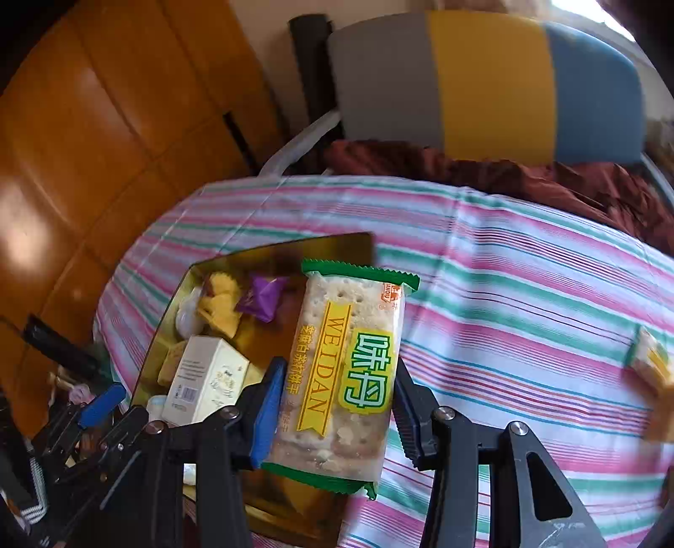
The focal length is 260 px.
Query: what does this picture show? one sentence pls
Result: A robot-style gripper holds a wrapped cracker packet over a tray of small items on a striped tablecloth.
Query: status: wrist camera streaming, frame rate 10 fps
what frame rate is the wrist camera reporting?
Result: The wrist camera is reporting 10 fps.
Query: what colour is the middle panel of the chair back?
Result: Yellow
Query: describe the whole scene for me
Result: A black gripper is holding a packaged cracker snack above a table with a striped cloth. Below it is a gold-coloured tray with a white box and some small wrapped items, and another small packet sits at the right edge. Behind the table is a chair with a grey, yellow and blue back and some dark reddish-brown fabric on it, with wood panelling on the left.
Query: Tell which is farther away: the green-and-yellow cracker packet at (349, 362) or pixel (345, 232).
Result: Pixel (345, 232).
